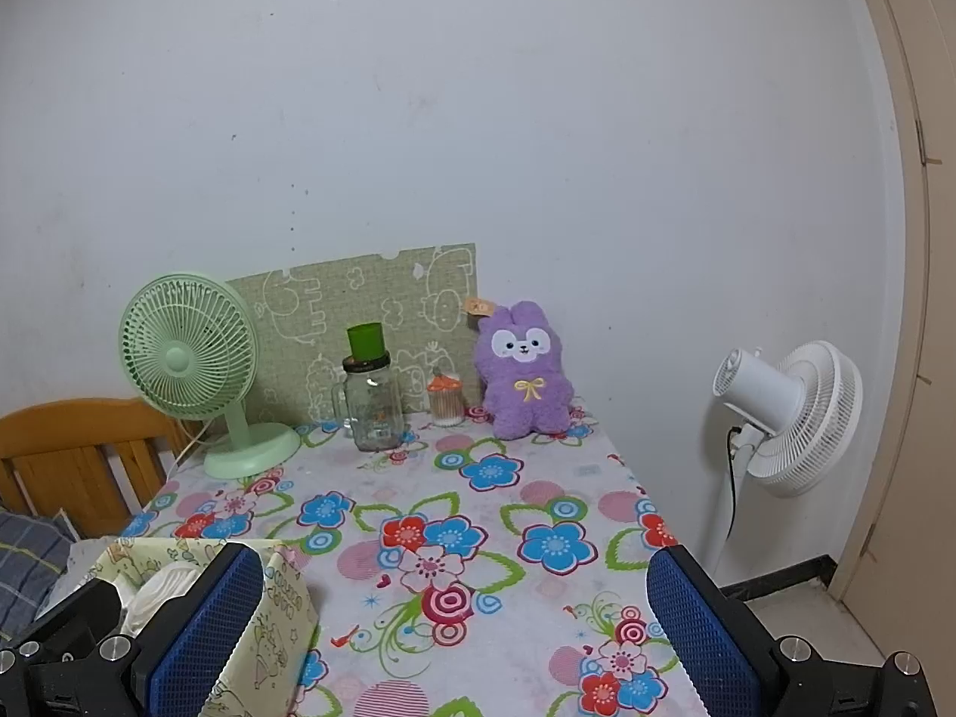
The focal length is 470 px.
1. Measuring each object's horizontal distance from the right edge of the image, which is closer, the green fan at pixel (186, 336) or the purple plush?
The purple plush.
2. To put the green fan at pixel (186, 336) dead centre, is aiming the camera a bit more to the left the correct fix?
Yes.
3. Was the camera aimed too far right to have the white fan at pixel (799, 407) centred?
No.
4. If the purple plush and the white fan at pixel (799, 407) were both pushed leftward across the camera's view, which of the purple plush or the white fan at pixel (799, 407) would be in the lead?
The purple plush.
